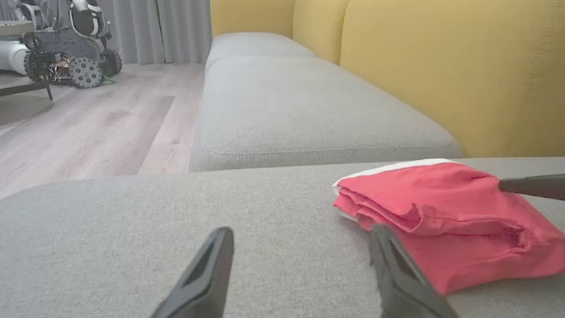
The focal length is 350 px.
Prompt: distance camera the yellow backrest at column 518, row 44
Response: Looks like 643 mm.

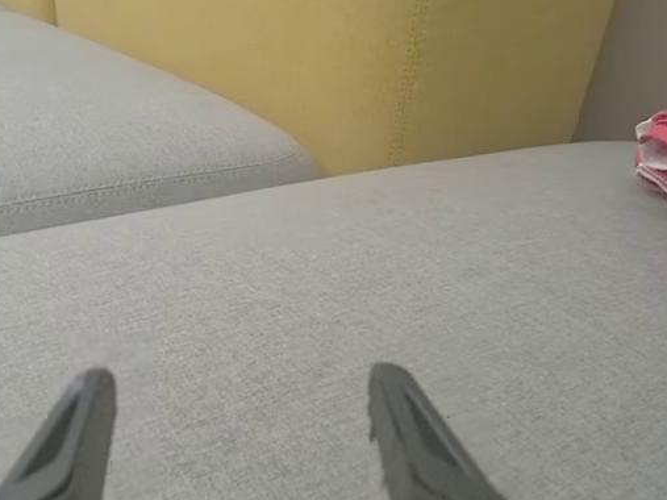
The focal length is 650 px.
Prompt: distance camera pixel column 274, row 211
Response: Looks like 388 mm.

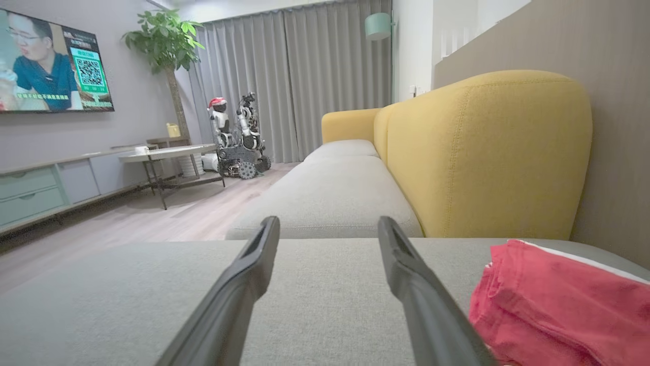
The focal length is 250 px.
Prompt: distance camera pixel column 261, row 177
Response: Looks like 2960 mm.

